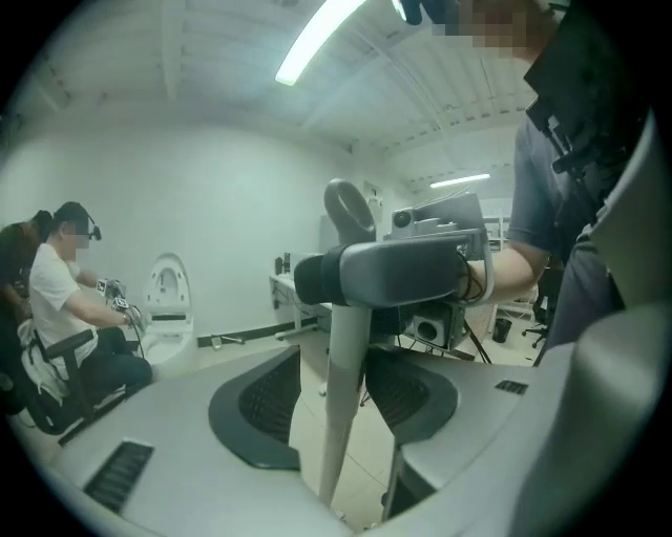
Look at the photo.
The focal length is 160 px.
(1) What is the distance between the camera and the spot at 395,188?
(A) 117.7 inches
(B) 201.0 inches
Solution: A
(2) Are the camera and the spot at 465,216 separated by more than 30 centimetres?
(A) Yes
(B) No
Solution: B
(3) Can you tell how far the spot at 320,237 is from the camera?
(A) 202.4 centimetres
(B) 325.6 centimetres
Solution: A
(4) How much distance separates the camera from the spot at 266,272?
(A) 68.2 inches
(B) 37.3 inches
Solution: A
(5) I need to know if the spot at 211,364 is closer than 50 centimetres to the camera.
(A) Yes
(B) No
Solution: B
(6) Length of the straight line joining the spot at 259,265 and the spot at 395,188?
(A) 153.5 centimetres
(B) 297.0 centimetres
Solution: B
